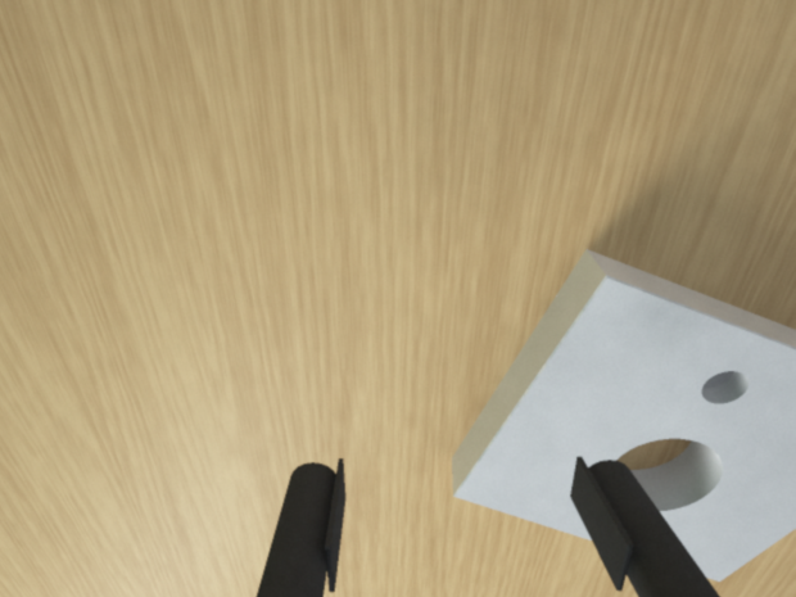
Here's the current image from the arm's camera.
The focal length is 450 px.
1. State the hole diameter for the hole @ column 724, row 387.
1.3 cm
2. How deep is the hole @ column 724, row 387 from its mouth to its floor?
0.8 cm
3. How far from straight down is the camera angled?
29°
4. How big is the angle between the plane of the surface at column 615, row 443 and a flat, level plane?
0°
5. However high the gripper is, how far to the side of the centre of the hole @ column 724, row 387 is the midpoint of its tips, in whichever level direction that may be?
8.1 cm
